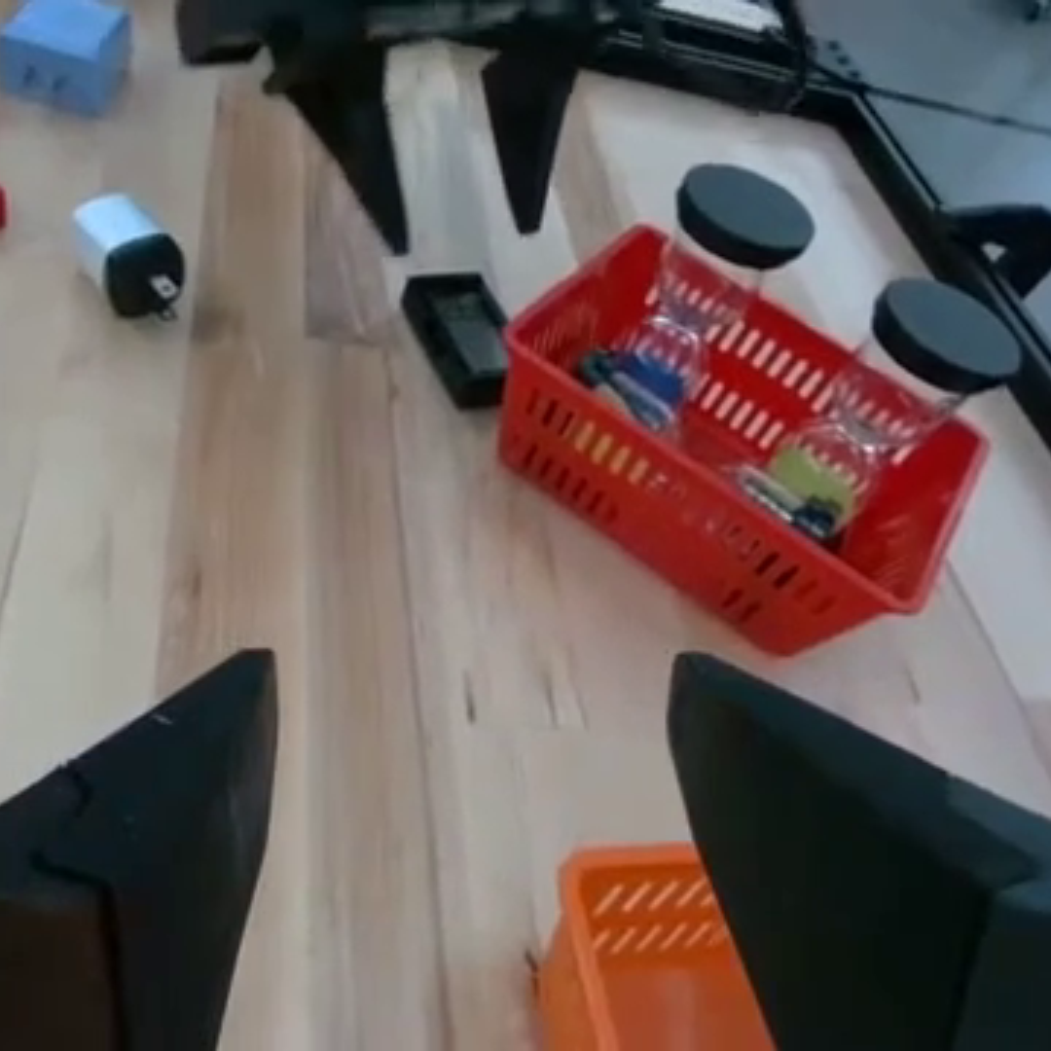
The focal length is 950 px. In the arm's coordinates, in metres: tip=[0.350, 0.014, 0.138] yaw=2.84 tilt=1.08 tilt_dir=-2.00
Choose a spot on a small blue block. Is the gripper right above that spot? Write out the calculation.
Small blue block: at (45, 62)
Going straight down, the gripper lands at: (279, 1019)
Error right in the image ≈ -0.136 m
Error up in the image ≈ 0.369 m
Image right, in the arm's axes = (cos(yaw), sin(yaw)) = (cos(2.84), sin(2.84)) = (-0.955, 0.297)
Image up, in the arm's axes = (-sin(yaw), cos(yaw)) = (-0.297, -0.955)
Move = error right × image right + error up × image up = -0.136 × (-0.955, 0.297) + 0.369 × (-0.297, -0.955) = (0.020, -0.393) m
Target = tip + move = (0.350, 0.014) + (0.020, -0.393) = (0.370, -0.379) m
Length of the move = √(0.020² + (-0.393)²) = 0.394 m
Lined up (within 0.02 m)? 0.394 ≥ 0.02, so no
